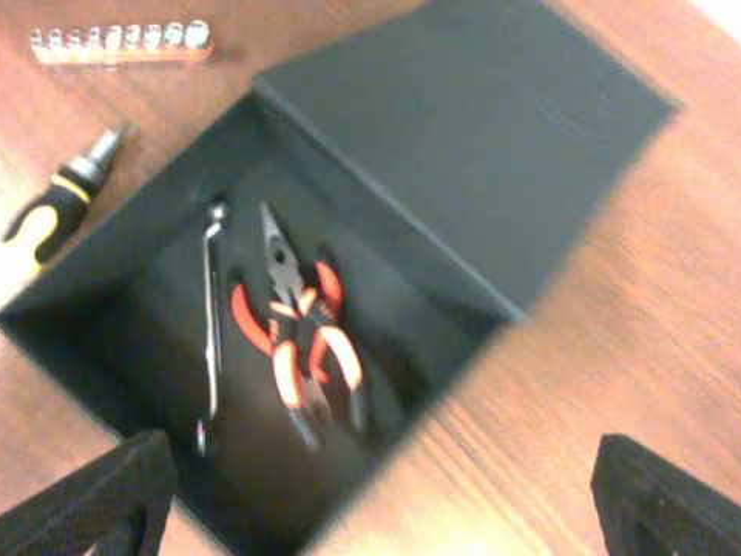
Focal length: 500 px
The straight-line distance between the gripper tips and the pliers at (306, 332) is 226 millimeters.
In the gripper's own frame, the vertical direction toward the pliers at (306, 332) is down.
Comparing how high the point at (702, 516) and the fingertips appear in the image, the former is lower.
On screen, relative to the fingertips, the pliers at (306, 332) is higher.
